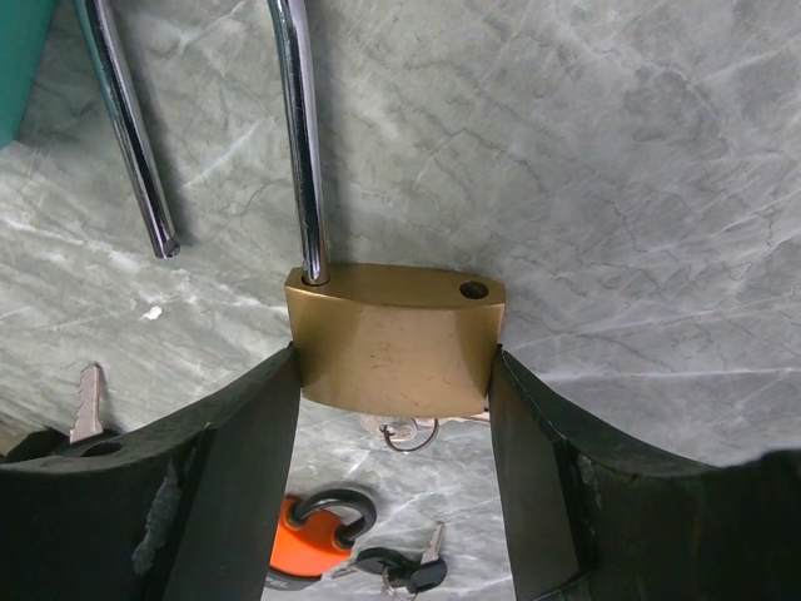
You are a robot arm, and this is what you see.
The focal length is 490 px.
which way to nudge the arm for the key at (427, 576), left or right I'm going with right.
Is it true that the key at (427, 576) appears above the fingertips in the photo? Nope.
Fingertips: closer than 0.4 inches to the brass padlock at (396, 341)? Nope.
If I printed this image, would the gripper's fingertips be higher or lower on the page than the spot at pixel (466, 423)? In the image, the gripper's fingertips appear higher than the spot at pixel (466, 423).
